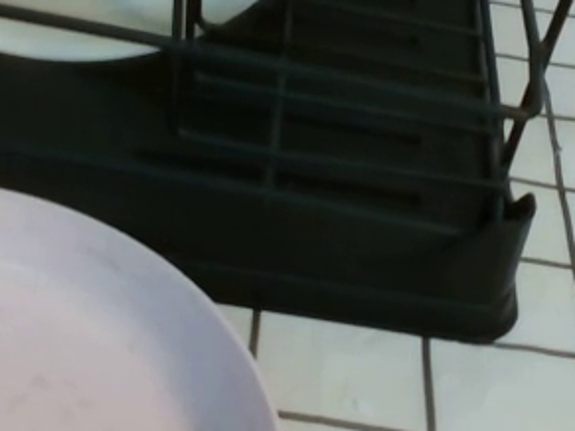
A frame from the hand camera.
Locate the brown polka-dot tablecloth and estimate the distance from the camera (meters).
I don't see the brown polka-dot tablecloth anywhere in the frame.

Find a rack. Give the pixel, then the depth in meters.
(303,174), 0.36 meters

